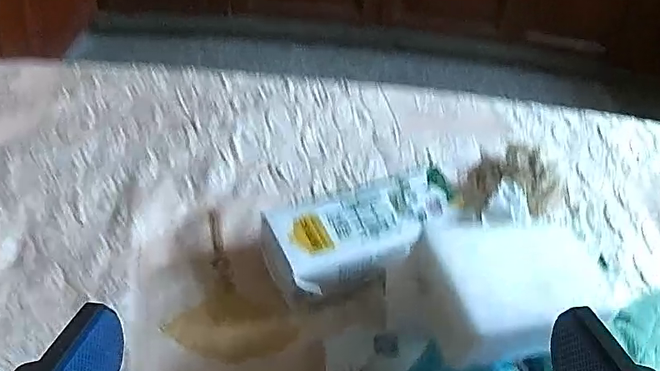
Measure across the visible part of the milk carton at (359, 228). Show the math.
True size ≈ 5.0 cm
Endpoints: (349, 191), (372, 276)
Size in pixels = sqrt((372 - 349)^2 + (276 - 191)^2) = 88 px
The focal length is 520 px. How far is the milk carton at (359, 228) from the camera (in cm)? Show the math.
Distance from the camera = focal length * true size / size in pixels = 520 * 5.0 / 88 = 29.5 cm
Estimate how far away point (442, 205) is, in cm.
29.9
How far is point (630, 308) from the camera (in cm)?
24.9
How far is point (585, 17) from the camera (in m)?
1.352
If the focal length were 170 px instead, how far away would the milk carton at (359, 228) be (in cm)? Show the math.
Distance from the camera = focal length * true size / size in pixels = 170 * 5.0 / 88 = 9.7 cm
